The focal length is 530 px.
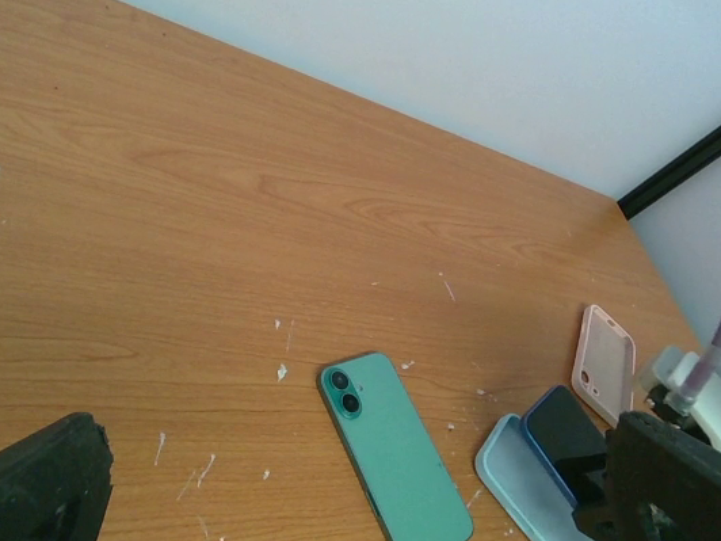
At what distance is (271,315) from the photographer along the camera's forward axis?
398mm

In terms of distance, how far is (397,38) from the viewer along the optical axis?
24.03 inches

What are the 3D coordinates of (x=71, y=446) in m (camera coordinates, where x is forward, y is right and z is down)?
(0.083, -0.046, 0.028)

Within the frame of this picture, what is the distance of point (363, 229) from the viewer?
0.514 metres

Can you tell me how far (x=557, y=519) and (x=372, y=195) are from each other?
0.336 meters

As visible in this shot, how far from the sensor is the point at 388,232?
0.532 meters

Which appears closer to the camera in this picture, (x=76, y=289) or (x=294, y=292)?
(x=76, y=289)

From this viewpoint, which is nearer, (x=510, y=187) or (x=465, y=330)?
(x=465, y=330)

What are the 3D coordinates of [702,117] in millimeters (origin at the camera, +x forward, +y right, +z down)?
(815, 530, -237)

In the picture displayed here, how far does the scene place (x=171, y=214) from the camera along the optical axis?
39.8cm

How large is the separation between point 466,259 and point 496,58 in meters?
0.270

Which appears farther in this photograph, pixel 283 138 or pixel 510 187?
pixel 510 187

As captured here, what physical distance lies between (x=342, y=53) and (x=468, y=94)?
18.6 centimetres

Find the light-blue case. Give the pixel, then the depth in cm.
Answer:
[517, 486], 43.2 cm

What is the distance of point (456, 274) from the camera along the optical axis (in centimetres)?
55.5

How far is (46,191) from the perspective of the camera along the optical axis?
0.352m

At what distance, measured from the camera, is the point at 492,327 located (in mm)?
537

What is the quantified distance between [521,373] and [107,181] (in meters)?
0.404
